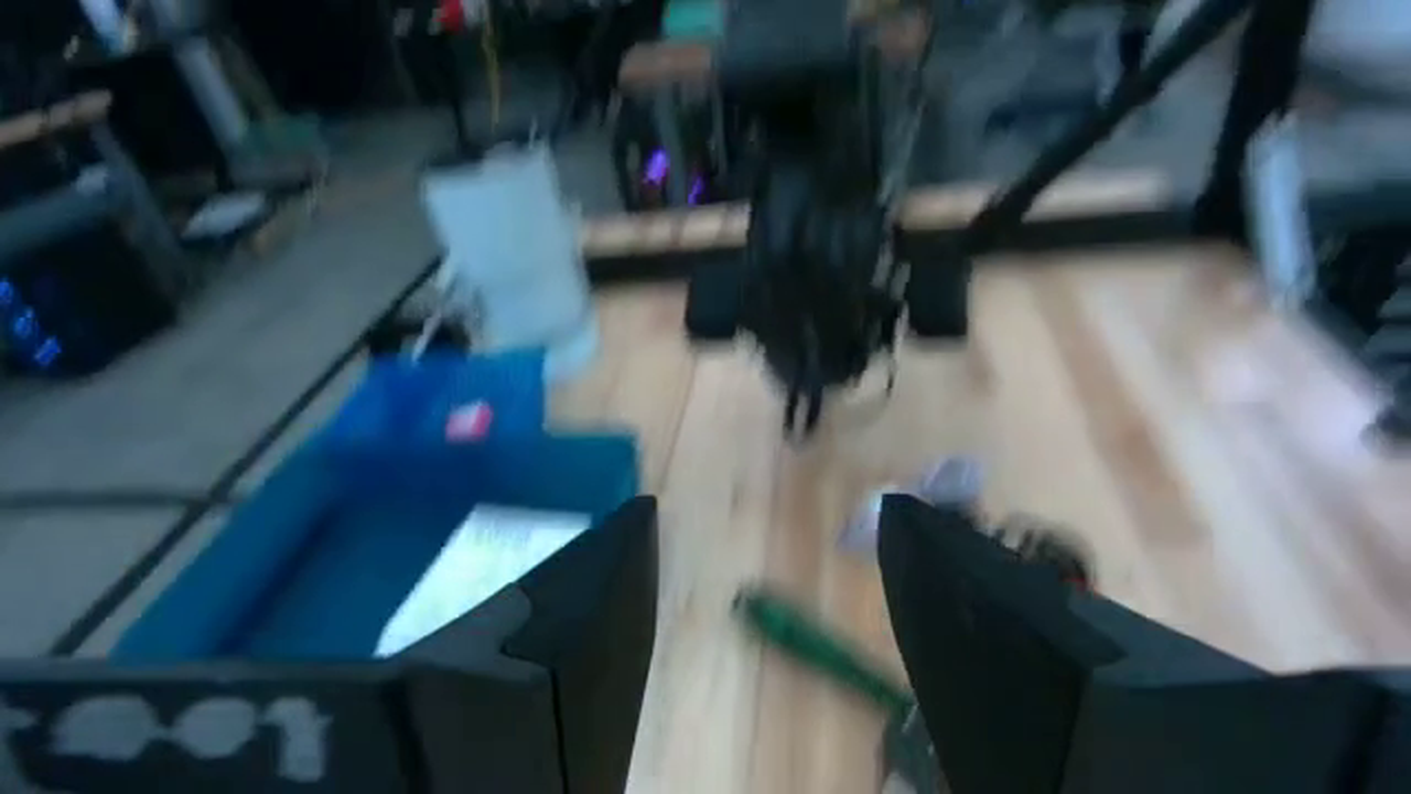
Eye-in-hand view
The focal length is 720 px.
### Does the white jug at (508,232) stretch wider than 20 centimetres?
No

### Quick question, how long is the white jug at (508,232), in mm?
199 millimetres

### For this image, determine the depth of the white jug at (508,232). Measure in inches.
22.2 inches

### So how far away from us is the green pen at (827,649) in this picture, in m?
0.367 metres

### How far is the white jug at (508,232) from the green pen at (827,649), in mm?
395 millimetres

